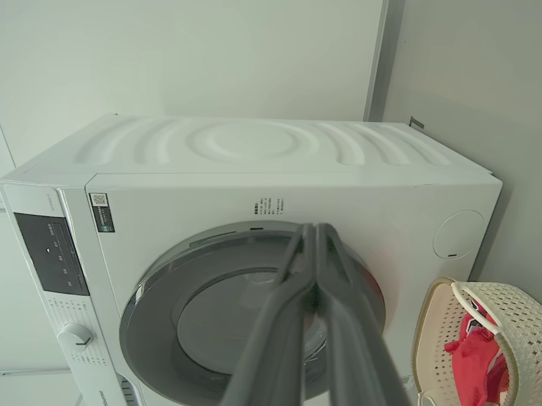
I'd like the distance from the camera to the spot at (211, 26). In inches, please. A rough figure will do.
=> 33 inches
what depth is the spot at (130, 76) at
In inches, please. A rough figure will do.
=> 34 inches
distance camera the spot at (337, 5)
In inches, please. A rough figure will do.
=> 32 inches
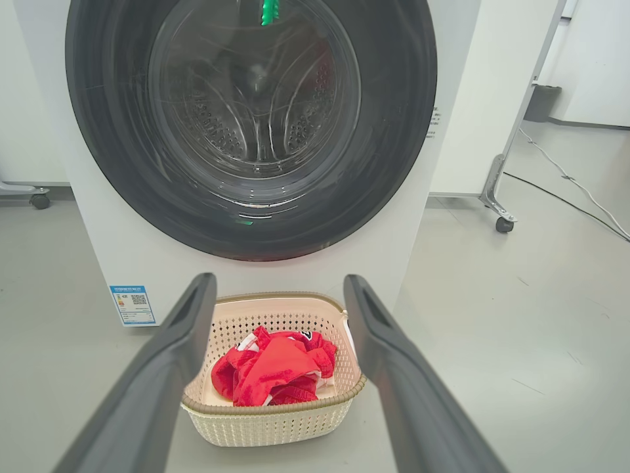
I'd like the distance from the camera to the spot at (530, 39). In inches, please. A rough figure will do.
=> 38 inches
what depth is the spot at (238, 210) at
In inches, please. A rough figure will do.
=> 20 inches
distance camera the spot at (535, 230)
In inches, please. A rough figure will do.
=> 48 inches
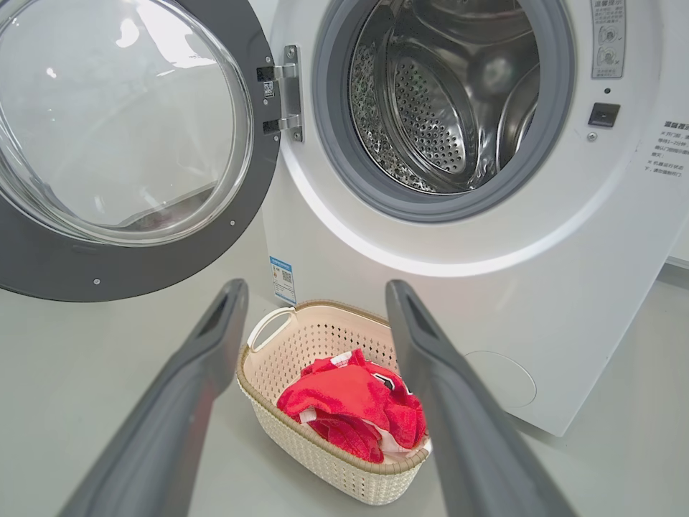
I'd like the distance from the camera to the spot at (114, 57). In inches, please. A rough figure will do.
=> 12 inches
what depth is the spot at (384, 197) at
In inches, please. A rough figure will do.
=> 21 inches
distance camera the spot at (326, 54)
In inches, please. A rough figure will do.
=> 19 inches
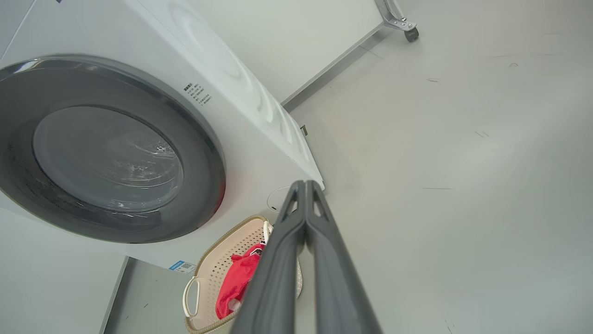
I'd like the distance from the camera to the spot at (513, 123). In inches, please. A rough figure will do.
=> 20 inches
what depth is the spot at (544, 14) at
In inches, please. A rough figure will do.
=> 24 inches
distance camera the spot at (83, 196)
In inches, please. A rough figure will do.
=> 21 inches
